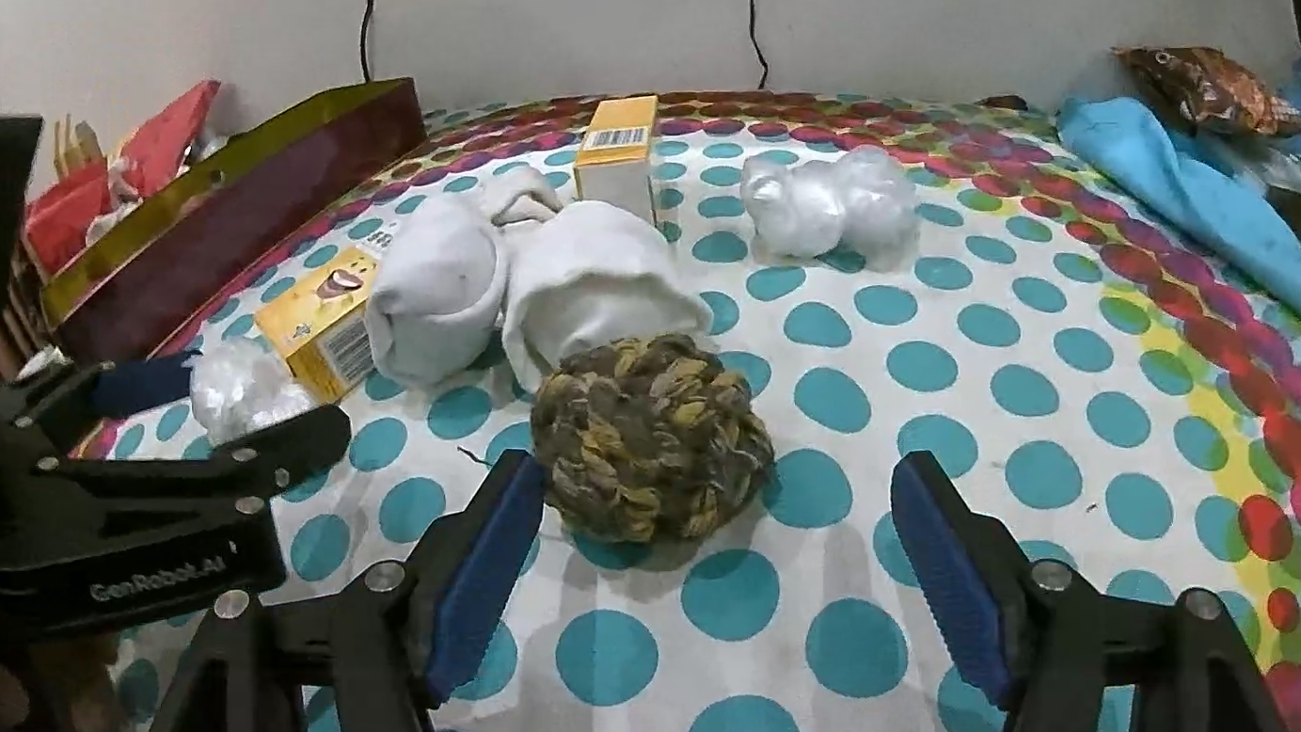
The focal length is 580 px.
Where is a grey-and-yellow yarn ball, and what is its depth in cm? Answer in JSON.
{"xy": [652, 442], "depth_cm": 11.4}
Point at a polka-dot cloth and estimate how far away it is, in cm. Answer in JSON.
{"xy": [746, 710], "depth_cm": 10.4}
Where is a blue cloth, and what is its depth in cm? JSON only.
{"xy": [1118, 133], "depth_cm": 29.1}
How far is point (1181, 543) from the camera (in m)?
0.115
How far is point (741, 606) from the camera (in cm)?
12.5
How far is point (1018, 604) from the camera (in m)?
0.060
